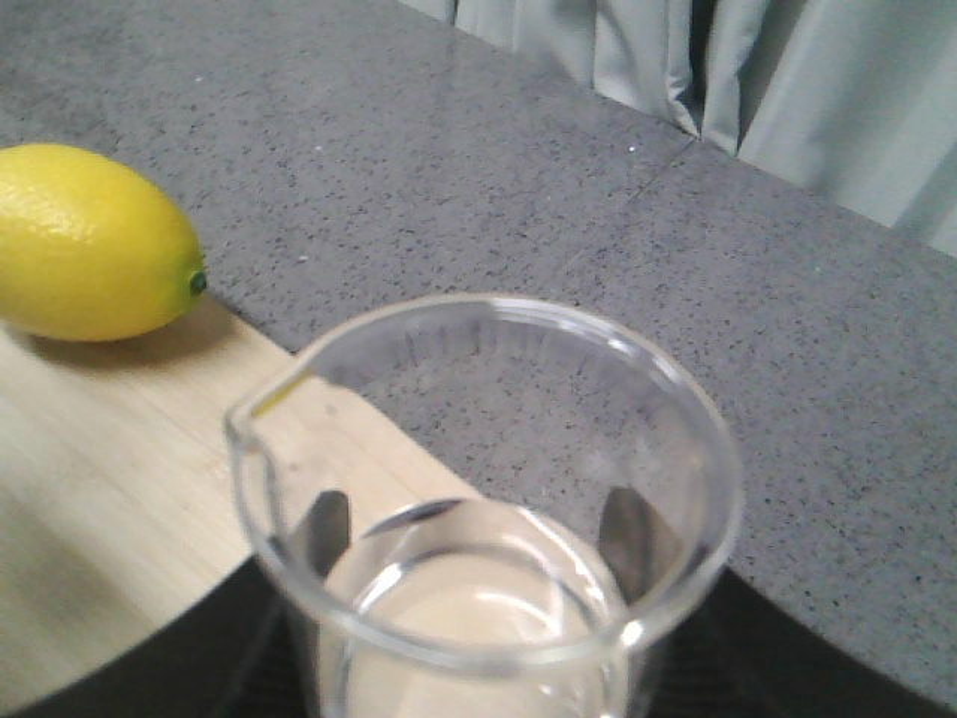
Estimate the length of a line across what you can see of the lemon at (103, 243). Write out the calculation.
Actual size ≈ 6.0 cm
Opposite edges: (103, 156), (103, 340)
Size in pixels = 340 - 156 = 184 px
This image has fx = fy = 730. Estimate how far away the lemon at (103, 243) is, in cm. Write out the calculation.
Depth = focal length · actual size / size in pixels = 730 · 6.0 / 184 = 23.8 cm
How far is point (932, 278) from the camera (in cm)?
42.1
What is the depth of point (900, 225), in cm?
46.4
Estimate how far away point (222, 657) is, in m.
0.071
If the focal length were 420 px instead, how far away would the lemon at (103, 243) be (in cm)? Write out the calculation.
Depth = focal length · actual size / size in pixels = 420 · 6.0 / 184 = 13.7 cm
